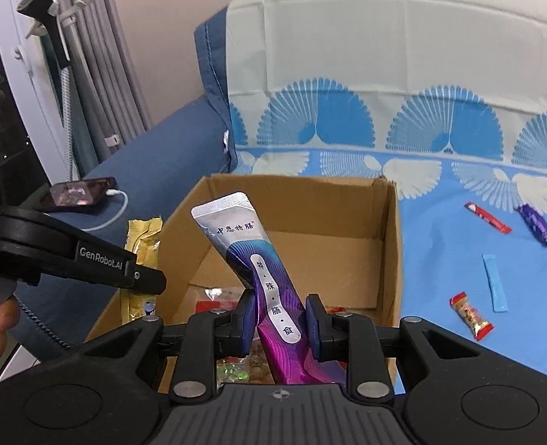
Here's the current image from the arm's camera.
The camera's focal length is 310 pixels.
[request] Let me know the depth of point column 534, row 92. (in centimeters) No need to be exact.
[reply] 45 centimetres
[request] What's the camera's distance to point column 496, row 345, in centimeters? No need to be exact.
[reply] 29 centimetres
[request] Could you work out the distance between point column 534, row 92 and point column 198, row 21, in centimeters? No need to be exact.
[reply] 94 centimetres
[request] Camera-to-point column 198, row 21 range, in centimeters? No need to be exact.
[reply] 80 centimetres
